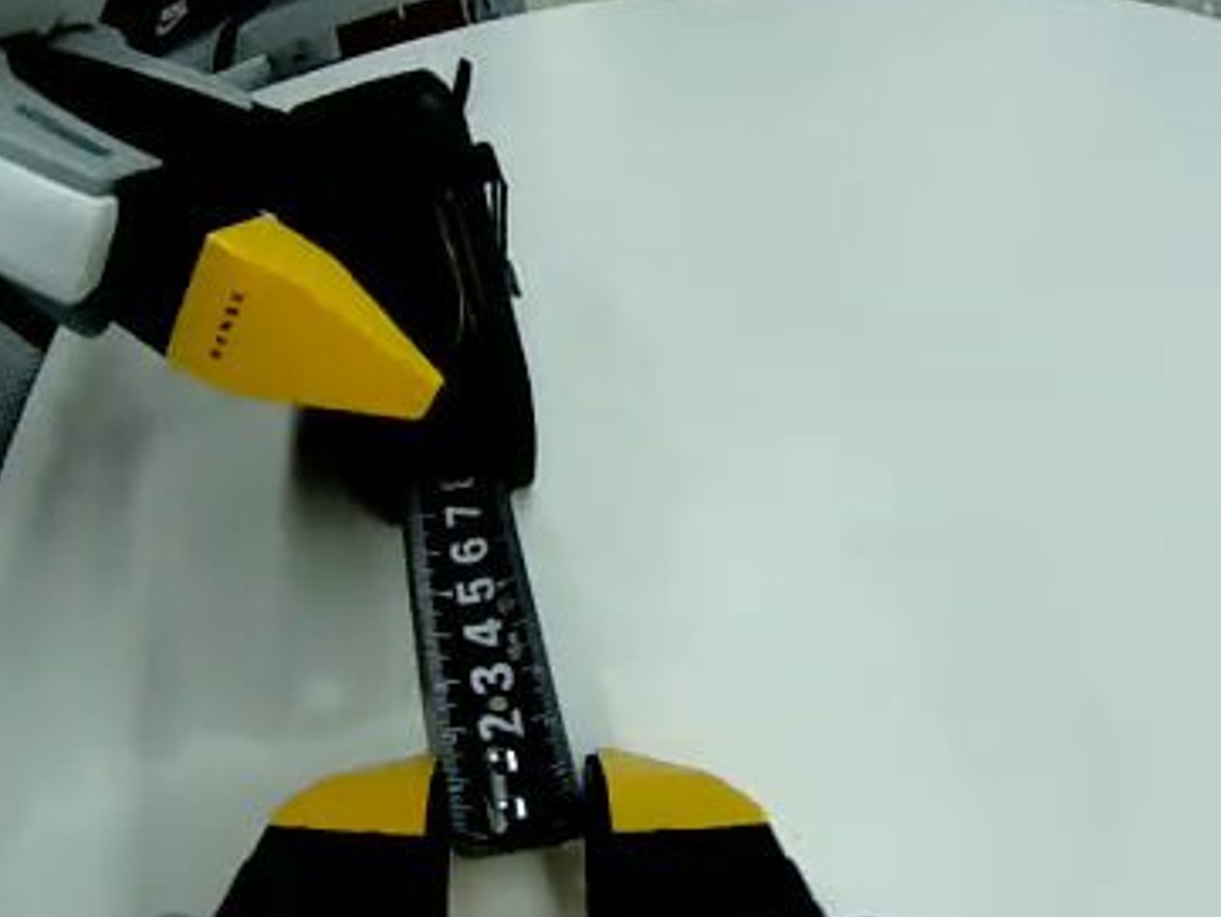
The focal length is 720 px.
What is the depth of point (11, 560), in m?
0.188
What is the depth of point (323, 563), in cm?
17.0
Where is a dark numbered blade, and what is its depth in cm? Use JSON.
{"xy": [509, 769], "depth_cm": 11.3}
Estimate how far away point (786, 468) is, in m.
0.166
